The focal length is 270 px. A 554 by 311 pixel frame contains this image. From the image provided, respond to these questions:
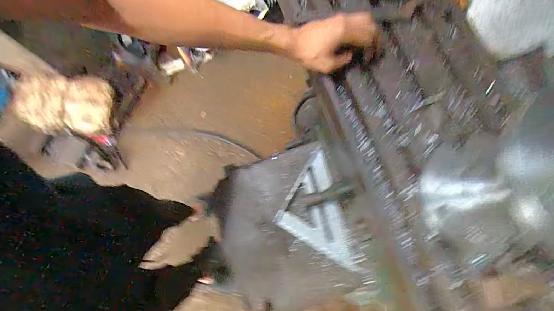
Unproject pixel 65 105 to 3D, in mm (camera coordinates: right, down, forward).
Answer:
(-983, -234, 1254)

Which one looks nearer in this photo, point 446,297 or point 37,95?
point 446,297

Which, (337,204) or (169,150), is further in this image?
(169,150)

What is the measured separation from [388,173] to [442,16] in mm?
284

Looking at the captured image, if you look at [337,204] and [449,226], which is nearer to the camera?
[449,226]

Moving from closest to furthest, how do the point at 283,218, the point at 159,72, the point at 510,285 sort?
the point at 510,285 < the point at 283,218 < the point at 159,72

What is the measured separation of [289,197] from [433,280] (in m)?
0.266

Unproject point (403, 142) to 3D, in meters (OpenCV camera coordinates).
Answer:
(0.190, -0.019, 0.406)

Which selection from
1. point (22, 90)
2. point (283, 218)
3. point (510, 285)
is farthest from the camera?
point (22, 90)

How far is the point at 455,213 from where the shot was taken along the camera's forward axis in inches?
14.24

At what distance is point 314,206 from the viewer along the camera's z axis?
0.531 metres

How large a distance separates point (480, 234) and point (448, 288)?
0.081 m

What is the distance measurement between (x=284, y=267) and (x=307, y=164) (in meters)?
0.205

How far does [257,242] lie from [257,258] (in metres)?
0.032

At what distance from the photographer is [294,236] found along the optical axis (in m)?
0.517

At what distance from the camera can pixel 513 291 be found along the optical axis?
13.10 inches

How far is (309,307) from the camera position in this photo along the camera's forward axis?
0.501m

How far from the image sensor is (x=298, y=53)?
0.406m

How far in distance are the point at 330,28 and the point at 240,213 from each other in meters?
0.372

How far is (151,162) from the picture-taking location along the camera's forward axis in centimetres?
141.7

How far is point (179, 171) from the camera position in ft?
4.645

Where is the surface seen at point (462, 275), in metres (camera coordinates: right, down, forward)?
(0.241, 0.155, 0.350)

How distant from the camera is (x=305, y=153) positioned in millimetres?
560
